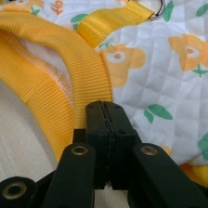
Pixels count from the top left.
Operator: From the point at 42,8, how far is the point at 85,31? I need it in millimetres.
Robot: roughly 34 millimetres
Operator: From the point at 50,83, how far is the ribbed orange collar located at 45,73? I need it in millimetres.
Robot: roughly 6 millimetres
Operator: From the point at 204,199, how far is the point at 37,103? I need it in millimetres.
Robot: roughly 76 millimetres
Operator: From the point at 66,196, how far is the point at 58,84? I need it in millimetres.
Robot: roughly 61 millimetres
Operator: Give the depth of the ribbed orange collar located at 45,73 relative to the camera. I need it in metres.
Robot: It's about 0.10 metres away.
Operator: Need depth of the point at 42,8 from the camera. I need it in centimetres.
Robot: It's about 12 centimetres away.
